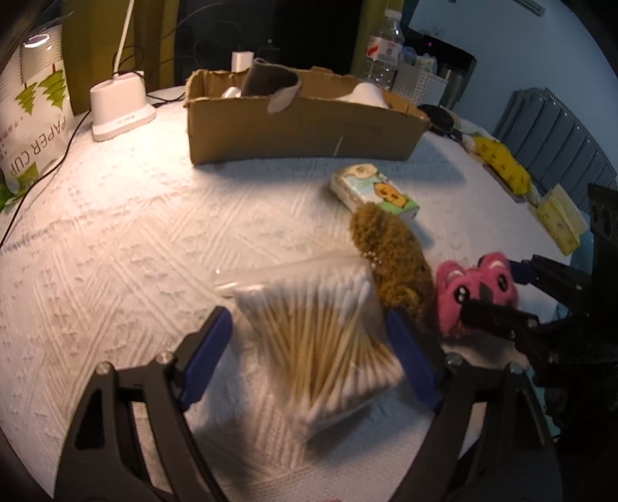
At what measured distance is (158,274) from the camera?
0.412 ft

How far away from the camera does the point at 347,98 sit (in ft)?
0.864

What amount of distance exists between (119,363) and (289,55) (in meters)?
1.026

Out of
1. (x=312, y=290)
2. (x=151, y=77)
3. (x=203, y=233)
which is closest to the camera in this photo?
(x=312, y=290)

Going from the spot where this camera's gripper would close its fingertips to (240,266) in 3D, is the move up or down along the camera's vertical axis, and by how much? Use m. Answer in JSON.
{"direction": "up", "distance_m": 0.024}

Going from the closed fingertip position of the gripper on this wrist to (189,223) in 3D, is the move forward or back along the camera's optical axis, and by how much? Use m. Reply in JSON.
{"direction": "forward", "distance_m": 0.023}

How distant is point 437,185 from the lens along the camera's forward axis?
255mm

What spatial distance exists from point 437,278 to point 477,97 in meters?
2.185

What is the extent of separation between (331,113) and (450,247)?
163mm

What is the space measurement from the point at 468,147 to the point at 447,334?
1.490 ft

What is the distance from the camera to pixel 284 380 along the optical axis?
0.090 m

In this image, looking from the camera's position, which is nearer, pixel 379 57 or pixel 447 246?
pixel 447 246

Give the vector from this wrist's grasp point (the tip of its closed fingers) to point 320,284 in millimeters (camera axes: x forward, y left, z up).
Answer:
(-20, -7, 19)

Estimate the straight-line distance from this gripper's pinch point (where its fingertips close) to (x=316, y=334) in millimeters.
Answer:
32

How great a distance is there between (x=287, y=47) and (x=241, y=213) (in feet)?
2.939

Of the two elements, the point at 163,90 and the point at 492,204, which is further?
the point at 163,90

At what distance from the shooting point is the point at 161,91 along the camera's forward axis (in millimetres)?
303

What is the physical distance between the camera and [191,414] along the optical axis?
8.4cm

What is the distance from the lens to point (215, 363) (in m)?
0.090

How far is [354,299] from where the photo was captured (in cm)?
10.7

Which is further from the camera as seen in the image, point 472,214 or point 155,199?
point 472,214

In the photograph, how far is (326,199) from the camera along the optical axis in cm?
19.6

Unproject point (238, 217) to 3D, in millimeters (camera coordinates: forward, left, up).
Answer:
(166, 50, 24)

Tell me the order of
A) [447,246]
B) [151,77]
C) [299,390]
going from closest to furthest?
[299,390]
[447,246]
[151,77]

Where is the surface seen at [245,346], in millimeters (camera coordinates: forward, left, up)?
(113, 32, -51)

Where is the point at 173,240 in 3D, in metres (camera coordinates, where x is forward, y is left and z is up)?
(0.143, 0.090, 0.006)

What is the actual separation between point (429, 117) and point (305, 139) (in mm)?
322
